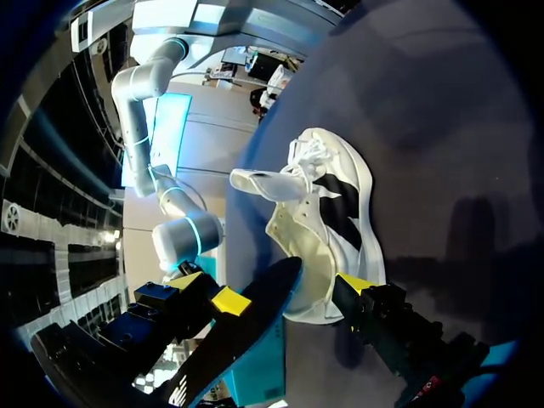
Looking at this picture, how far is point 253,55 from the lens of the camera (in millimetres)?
1927

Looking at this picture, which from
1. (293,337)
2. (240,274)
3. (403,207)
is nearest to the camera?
(403,207)

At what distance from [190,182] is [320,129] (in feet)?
7.010

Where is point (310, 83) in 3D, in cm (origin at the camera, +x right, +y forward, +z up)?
(9.8, 35.4, 30.4)

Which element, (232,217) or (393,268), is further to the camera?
(232,217)

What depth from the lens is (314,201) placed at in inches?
7.45

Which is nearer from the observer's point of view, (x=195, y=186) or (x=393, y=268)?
(x=393, y=268)

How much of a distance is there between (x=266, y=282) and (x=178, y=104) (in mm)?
1991

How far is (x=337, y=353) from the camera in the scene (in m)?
0.210

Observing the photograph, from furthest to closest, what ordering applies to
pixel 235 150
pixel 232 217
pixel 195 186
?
pixel 235 150
pixel 195 186
pixel 232 217

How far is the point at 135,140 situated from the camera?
15.76 inches

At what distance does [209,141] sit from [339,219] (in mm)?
2466

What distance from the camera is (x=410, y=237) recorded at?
6.17 inches

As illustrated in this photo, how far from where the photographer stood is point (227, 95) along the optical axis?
99.88 inches

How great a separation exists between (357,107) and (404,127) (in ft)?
0.325

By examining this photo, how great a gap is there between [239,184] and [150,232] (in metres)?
2.208

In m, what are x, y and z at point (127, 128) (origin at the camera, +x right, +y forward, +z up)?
(-0.429, 0.370, 0.238)

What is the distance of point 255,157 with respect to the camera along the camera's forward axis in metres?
0.662

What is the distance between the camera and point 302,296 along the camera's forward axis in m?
0.178

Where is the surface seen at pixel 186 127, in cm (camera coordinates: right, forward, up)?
(-118.2, 215.7, 114.6)

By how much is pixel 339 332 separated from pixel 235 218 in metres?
0.705

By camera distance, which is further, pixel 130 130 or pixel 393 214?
pixel 130 130

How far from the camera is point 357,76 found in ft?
0.737
